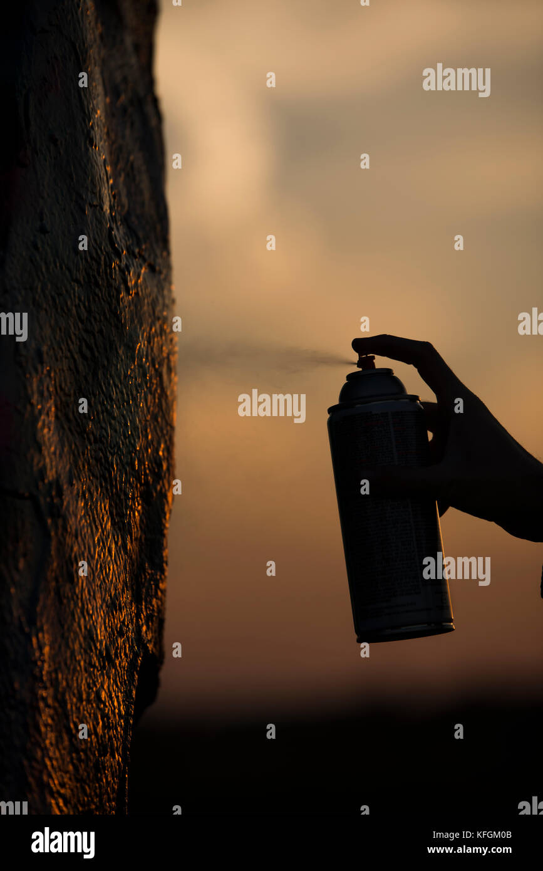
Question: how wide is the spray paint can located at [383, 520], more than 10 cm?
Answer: no

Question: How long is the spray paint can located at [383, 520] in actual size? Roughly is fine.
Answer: 19 cm

